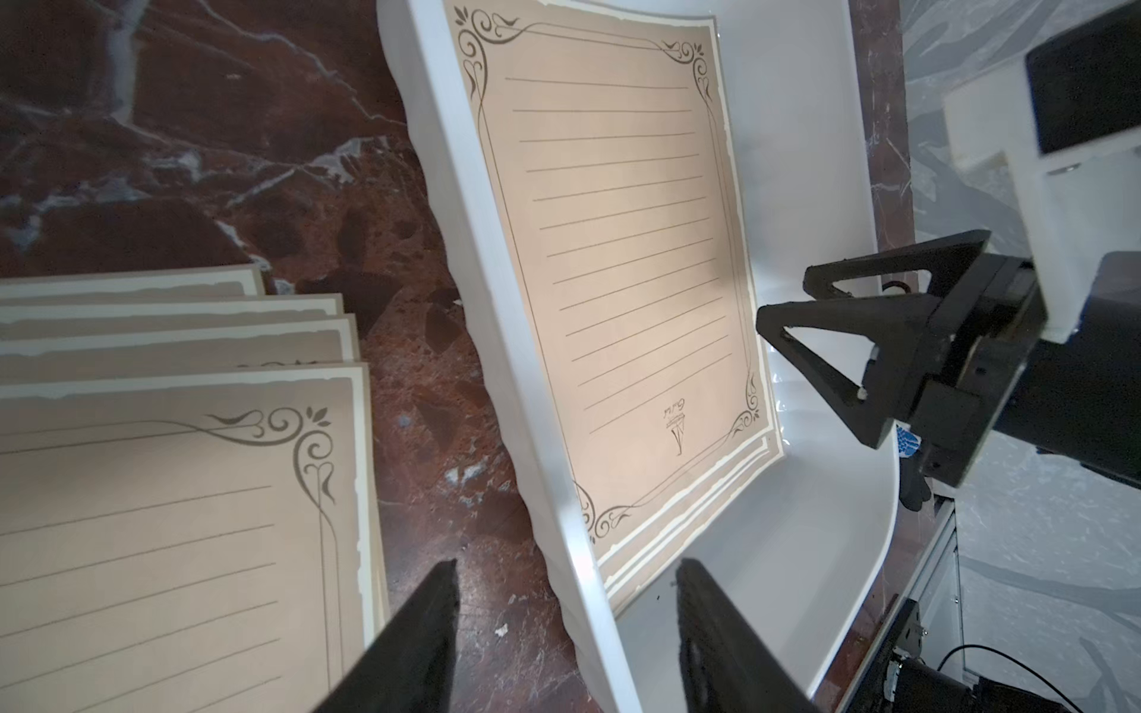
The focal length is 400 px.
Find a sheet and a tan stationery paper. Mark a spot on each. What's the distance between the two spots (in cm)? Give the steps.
Sheet: pixel (322, 340), depth ~ 13.5 cm
Tan stationery paper: pixel (596, 97), depth ~ 20.0 cm
Offset across the image ~ 15.1 cm
Depth offset = 20.0 - 13.5 = 6.5 cm
Total distance = sqrt(offset across the image**2 + depth offset**2) = sqrt(15.1**2 + 6.5**2) = 16.4 cm
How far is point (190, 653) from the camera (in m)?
0.119
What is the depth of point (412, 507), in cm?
15.7
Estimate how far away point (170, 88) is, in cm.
11.7
